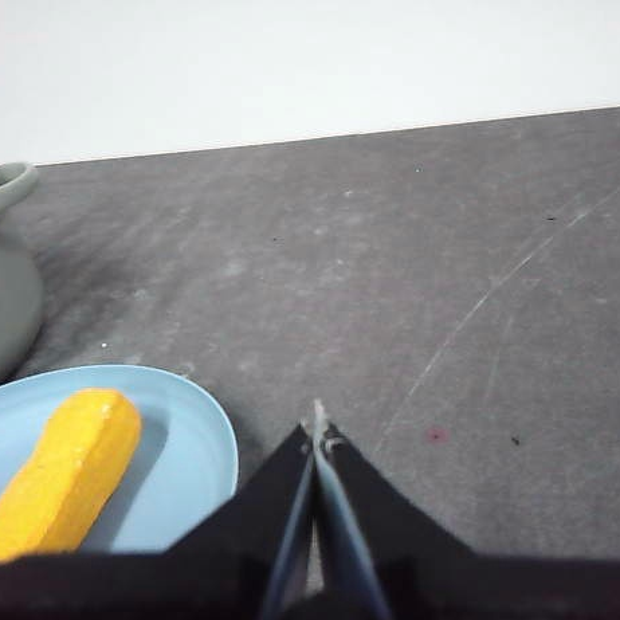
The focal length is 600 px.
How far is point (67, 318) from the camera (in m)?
0.45
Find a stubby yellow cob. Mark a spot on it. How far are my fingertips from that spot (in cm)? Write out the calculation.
Where the fingertips would meet: pixel (316, 436), depth ~ 13.4 cm
Stubby yellow cob: pixel (44, 513), depth ~ 24.0 cm
Ahead = object depth - fingertip depth = 24.0 - 13.4 = 10.6 cm
Right of the fingertips ~ -10.7 cm
Down from the fingertips ~ 5.0 cm
Distance = sqrt(ahead**2 + right**2 + down**2) = sqrt(10.6**2 + (-10.7)**2 + 5.0**2) = 15.9 cm
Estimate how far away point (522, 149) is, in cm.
60.9
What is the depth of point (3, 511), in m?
0.24
